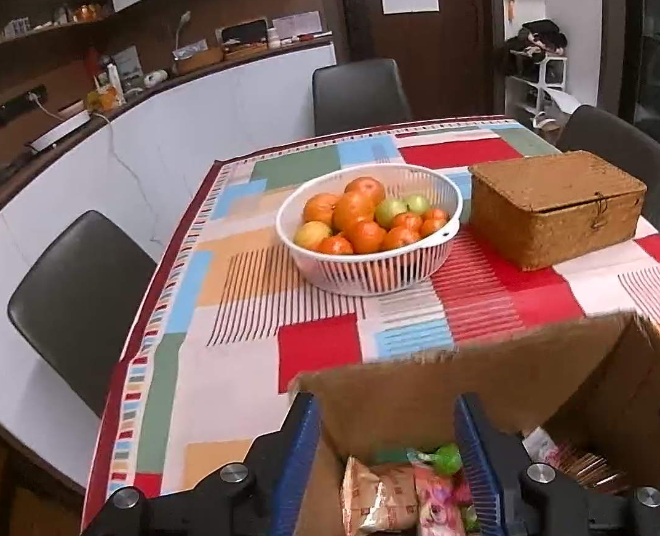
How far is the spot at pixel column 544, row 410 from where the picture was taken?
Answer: Depth: 252 mm.
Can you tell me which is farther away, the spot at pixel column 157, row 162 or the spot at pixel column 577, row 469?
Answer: The spot at pixel column 157, row 162 is further.
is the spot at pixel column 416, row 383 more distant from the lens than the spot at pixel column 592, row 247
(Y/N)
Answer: N
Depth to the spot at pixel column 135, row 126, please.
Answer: 1410 mm from the camera.
